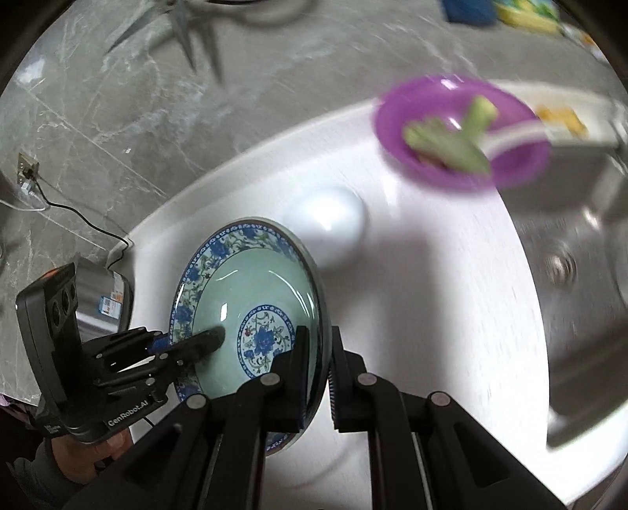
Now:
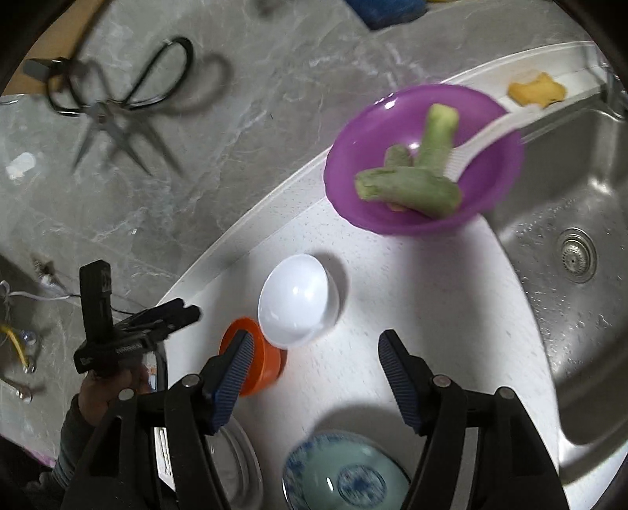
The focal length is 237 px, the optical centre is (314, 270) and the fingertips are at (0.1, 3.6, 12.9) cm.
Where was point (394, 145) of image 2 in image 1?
[436, 115]
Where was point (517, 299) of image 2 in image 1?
[522, 270]
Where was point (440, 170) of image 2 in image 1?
[476, 144]
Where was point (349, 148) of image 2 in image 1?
[402, 104]
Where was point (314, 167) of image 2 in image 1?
[354, 112]
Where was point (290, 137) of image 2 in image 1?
[342, 80]
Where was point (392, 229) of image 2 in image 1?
[425, 176]
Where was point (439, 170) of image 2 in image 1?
[476, 144]
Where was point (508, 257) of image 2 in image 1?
[518, 234]
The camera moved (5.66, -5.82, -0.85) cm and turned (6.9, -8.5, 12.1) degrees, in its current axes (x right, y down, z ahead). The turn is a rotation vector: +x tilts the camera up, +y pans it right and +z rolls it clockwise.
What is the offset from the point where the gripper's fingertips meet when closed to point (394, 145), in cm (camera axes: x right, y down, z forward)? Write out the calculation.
Same point in image 1: (436, 115)
Lens distortion: too large to triangulate
Depth ≈ 25.2 cm
Right of the camera ≈ 9.9 cm
Down from the camera ≈ -15.5 cm
Offset = (right, down, depth) - fingertips = (9.9, -15.5, 25.2) - (0.1, 3.6, 12.9) = (9.8, -19.1, 12.3) cm
Would closing now pinch that exact spot? no
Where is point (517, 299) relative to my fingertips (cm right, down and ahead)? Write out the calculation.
Same point in image 1: (522, 270)
Lens distortion: too large to triangulate
Depth ≈ 15.9 cm
Right of the camera ≈ 18.8 cm
Down from the camera ≈ 2.7 cm
Offset = (right, down, depth) - fingertips = (18.8, 2.7, 15.9) - (0.1, 3.6, 12.9) = (18.7, -0.9, 3.0) cm
Would closing now pinch that exact spot? no
